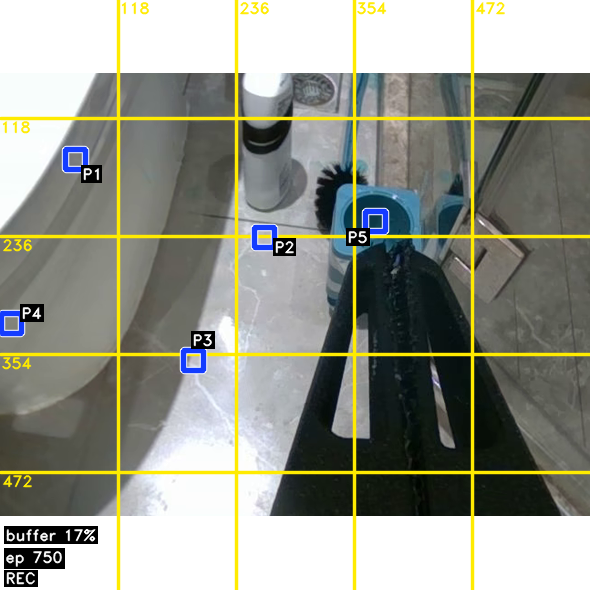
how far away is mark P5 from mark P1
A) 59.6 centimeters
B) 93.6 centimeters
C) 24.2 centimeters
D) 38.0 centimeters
D
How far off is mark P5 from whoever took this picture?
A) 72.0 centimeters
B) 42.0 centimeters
A
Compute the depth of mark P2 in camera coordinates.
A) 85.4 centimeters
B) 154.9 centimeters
A
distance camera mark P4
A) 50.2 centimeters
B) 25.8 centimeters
A
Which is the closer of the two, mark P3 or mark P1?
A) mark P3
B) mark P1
B
